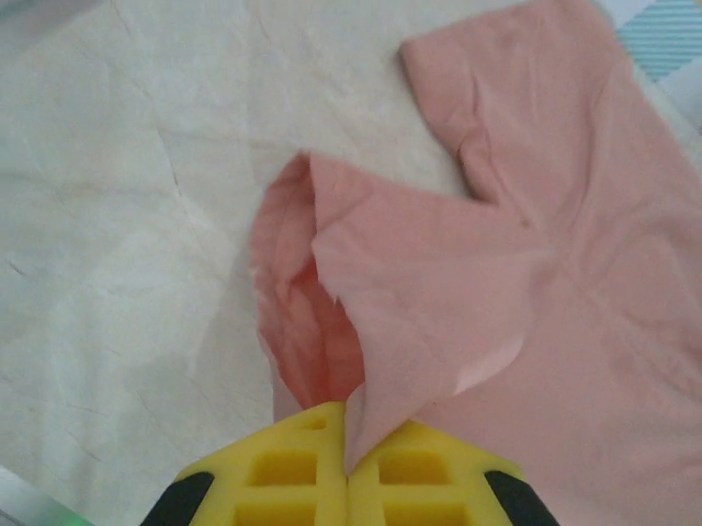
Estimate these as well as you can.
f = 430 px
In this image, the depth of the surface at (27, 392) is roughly 23 centimeters.
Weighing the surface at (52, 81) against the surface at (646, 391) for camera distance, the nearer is the surface at (52, 81).
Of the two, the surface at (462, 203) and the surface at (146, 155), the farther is the surface at (462, 203).
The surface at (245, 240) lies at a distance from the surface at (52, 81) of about 16 centimeters.
